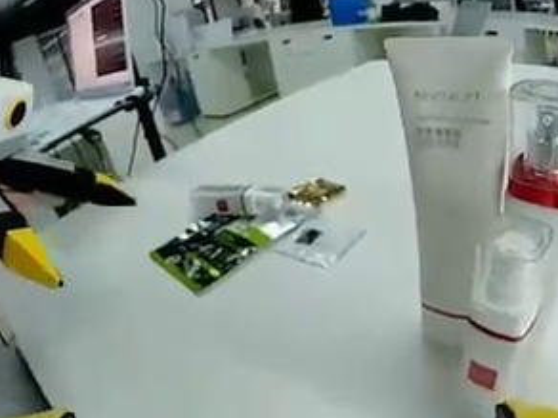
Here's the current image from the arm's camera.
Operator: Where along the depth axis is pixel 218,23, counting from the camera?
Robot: That's 359.0 centimetres.
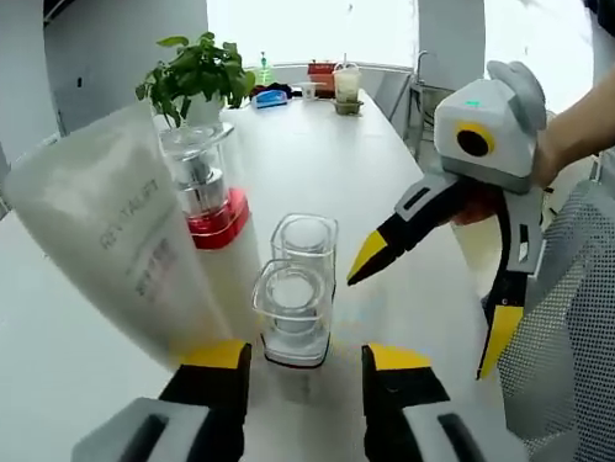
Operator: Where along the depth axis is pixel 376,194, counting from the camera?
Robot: That's 38.6 centimetres.
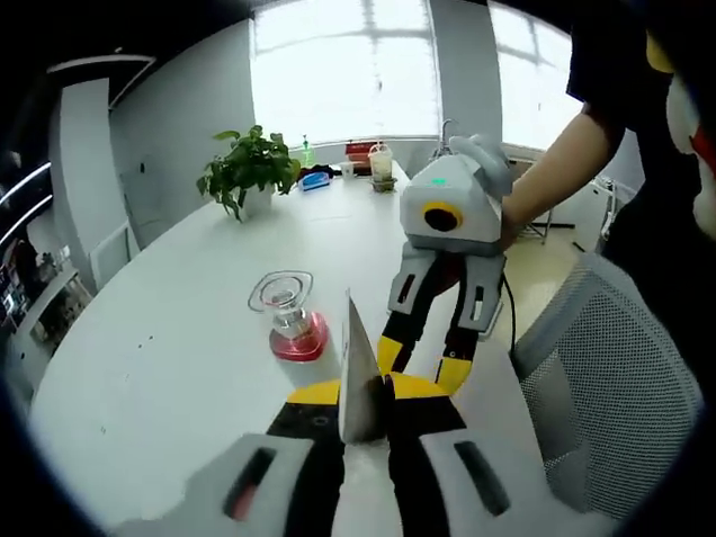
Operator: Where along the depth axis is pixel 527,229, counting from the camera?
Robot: That's 220.3 centimetres.
